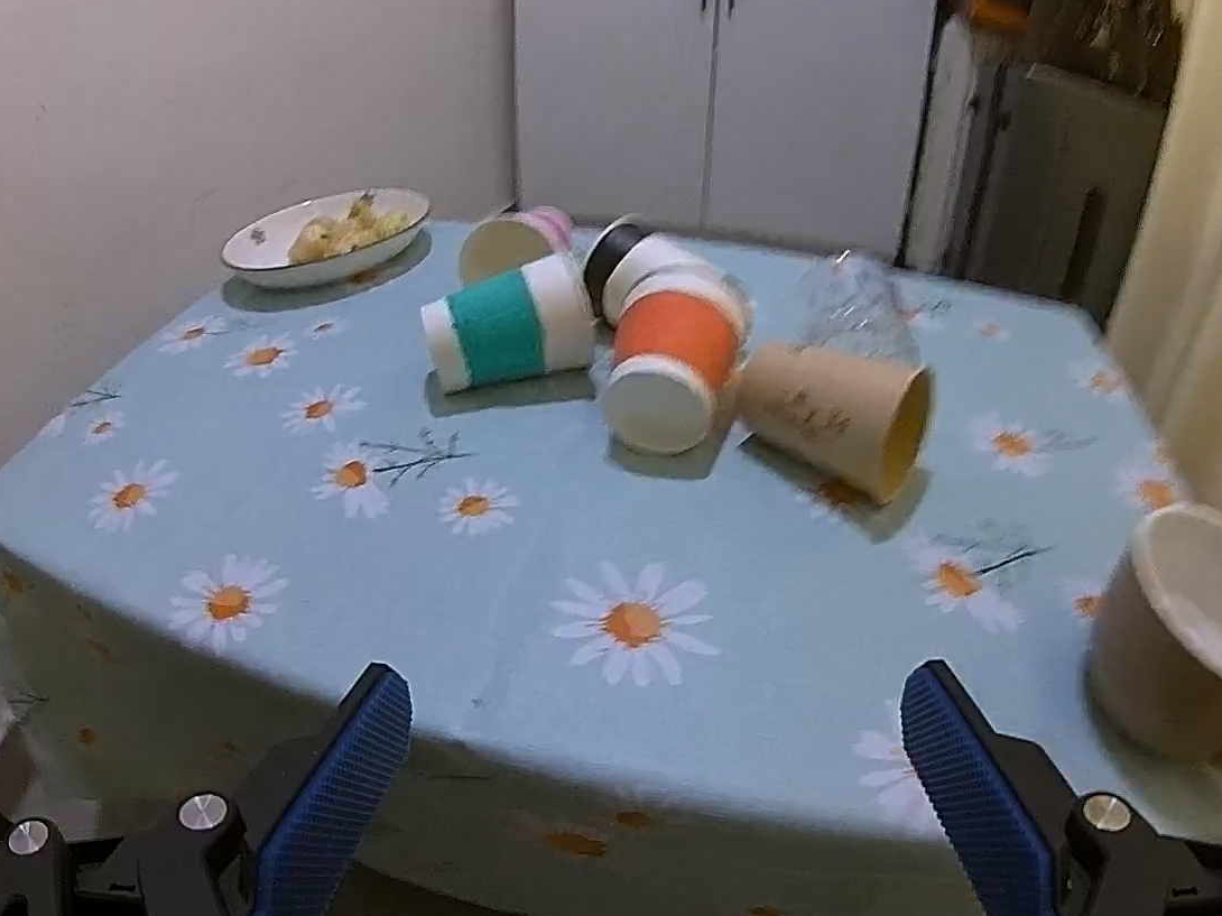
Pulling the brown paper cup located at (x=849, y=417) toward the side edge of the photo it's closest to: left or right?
Right.

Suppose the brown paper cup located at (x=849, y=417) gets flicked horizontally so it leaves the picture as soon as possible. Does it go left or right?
Right.

